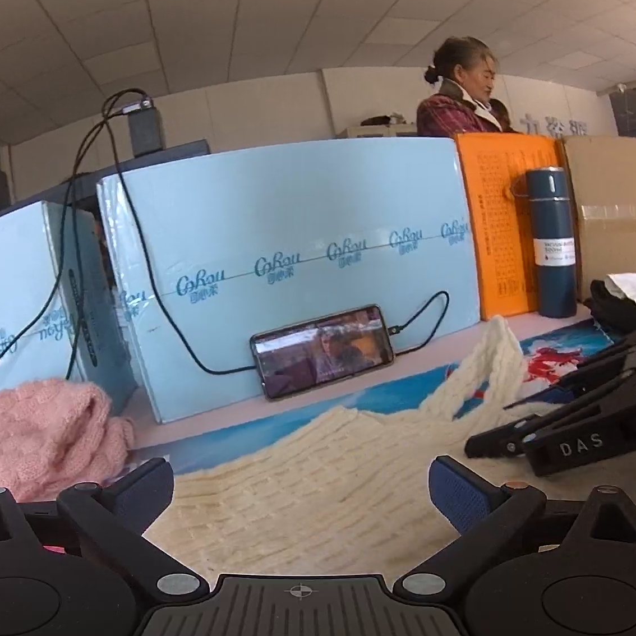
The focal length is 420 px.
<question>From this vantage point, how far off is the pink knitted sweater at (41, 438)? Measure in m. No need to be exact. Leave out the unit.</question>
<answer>0.28</answer>
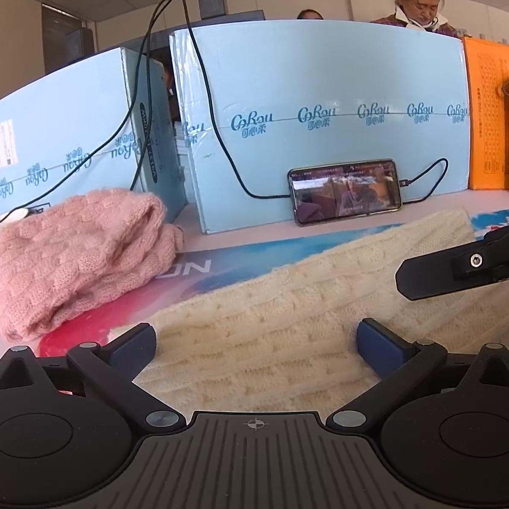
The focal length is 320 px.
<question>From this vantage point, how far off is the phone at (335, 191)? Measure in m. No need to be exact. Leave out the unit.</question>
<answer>0.42</answer>
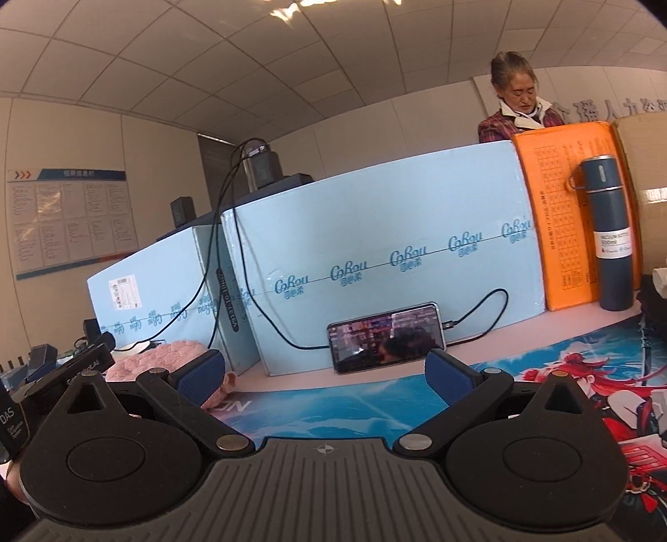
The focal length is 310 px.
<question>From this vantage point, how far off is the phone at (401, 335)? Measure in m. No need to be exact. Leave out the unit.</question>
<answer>0.43</answer>
